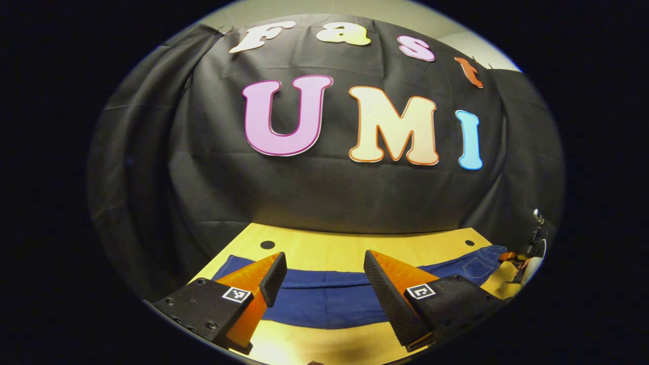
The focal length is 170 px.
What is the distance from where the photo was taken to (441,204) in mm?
543

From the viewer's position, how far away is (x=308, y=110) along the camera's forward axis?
45.8 cm

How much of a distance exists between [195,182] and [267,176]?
381mm

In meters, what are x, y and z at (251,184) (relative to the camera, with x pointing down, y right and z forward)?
(-0.001, -0.268, 0.558)

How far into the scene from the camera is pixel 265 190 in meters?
0.563

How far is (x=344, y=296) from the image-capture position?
302 mm

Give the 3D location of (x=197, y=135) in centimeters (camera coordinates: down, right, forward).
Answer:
(-23.2, -52.2, 49.5)

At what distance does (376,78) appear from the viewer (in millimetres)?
434

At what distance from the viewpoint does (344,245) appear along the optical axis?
547mm

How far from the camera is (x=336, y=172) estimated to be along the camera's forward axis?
0.516 meters

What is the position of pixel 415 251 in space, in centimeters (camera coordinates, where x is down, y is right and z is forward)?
(27.6, 33.6, 48.2)

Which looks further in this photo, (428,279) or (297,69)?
(297,69)

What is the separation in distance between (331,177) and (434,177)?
0.391 meters

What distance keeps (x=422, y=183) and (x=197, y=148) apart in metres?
0.903

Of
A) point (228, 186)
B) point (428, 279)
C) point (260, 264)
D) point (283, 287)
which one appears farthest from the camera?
point (228, 186)

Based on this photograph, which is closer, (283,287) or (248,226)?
(283,287)

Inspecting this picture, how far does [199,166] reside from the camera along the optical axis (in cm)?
54.0

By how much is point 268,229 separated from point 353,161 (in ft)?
1.508

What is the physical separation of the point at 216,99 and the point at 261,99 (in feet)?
0.709

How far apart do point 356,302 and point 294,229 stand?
0.426 meters

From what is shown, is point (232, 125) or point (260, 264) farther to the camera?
point (232, 125)

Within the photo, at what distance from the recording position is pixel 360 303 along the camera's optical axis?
0.902ft

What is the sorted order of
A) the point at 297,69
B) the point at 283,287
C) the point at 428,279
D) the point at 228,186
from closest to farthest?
the point at 428,279
the point at 283,287
the point at 297,69
the point at 228,186
